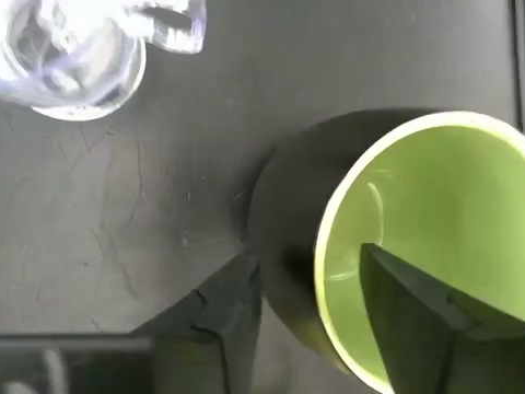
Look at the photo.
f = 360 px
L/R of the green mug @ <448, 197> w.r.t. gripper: Right.
